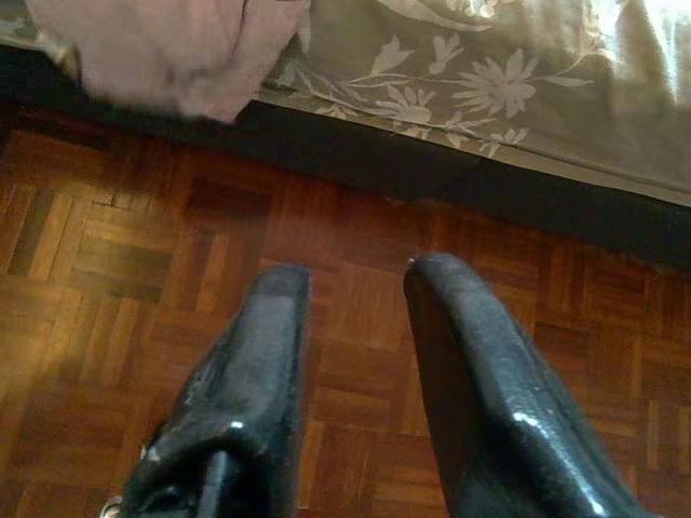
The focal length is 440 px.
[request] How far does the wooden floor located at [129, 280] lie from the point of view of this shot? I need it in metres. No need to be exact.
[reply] 0.69 m
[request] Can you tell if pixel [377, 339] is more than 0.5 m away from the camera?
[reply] yes
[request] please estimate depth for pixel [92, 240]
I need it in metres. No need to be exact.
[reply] 0.68 m
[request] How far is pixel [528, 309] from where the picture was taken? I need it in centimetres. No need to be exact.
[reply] 88 cm
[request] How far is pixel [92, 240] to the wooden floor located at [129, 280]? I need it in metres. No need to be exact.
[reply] 0.08 m
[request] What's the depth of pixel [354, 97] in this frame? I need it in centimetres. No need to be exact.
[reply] 53 cm
